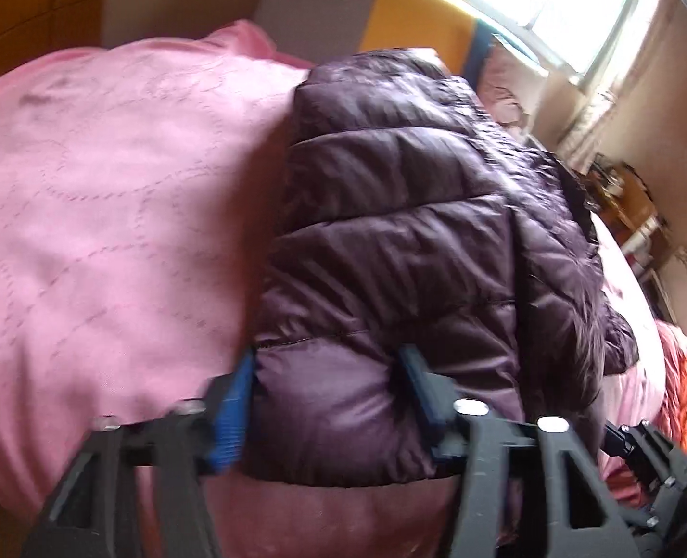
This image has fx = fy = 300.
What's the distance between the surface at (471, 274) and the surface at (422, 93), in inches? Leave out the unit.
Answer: 6.6
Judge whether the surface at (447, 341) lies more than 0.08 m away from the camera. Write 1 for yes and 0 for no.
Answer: 1
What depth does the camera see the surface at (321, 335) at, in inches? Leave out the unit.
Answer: 4.4
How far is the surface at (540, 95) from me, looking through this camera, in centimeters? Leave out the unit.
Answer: 84.6
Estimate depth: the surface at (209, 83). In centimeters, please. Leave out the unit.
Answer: 28.3
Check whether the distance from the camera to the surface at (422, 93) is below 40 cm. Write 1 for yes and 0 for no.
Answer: 1
